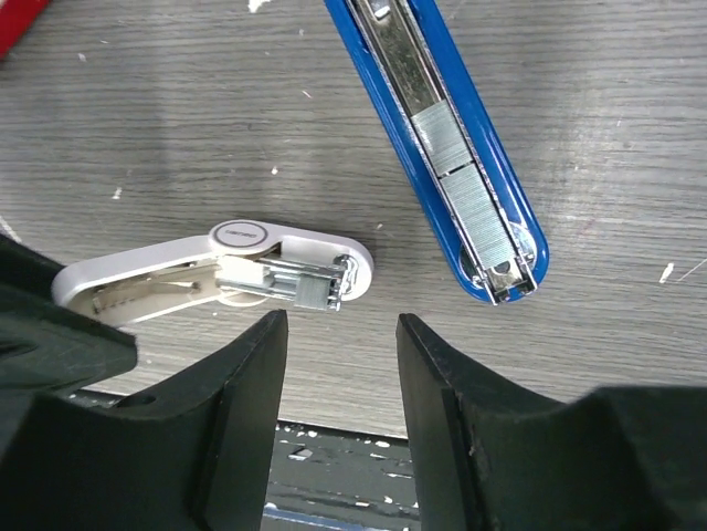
Is the pointing axis of your fingers within 5 centimeters of the blue stapler seen at x=399, y=43? Answer in JSON. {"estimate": false}
